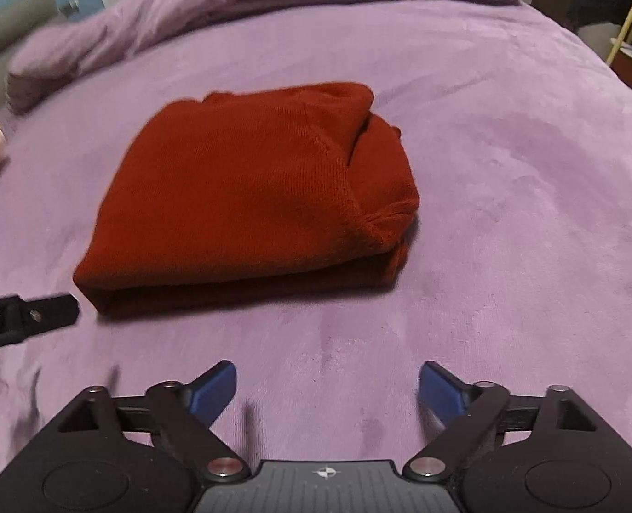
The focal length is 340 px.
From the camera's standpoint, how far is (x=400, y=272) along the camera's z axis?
0.206 metres

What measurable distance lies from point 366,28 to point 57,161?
0.571 meters

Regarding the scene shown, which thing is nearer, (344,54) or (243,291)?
(243,291)

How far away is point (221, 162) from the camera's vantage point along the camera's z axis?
0.234 metres

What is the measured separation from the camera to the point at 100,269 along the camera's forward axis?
20.1 centimetres

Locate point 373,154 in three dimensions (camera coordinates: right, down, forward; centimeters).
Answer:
(4.1, -7.4, 23.8)

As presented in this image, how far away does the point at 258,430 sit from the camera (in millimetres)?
161

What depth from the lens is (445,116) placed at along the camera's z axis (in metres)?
0.306

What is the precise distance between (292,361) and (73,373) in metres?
0.174

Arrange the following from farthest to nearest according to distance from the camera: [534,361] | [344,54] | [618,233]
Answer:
[344,54]
[618,233]
[534,361]

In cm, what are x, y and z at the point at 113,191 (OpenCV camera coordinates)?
(-16.3, -5.5, 24.1)

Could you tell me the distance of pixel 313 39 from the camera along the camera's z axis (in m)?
0.493

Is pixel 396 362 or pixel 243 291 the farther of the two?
pixel 243 291

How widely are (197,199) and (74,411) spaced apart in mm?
169

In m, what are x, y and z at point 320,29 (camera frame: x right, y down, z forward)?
(0.005, -0.413, 0.524)

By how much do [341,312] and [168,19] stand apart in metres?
0.925

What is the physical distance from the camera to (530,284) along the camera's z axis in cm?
18.2

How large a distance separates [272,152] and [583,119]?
1.137ft

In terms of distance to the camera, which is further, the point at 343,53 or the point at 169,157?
the point at 343,53

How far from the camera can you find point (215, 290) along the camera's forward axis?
21.1 cm

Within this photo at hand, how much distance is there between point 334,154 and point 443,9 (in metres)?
0.617

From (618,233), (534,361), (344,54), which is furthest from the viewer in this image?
(344,54)

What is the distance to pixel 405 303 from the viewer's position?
193 millimetres
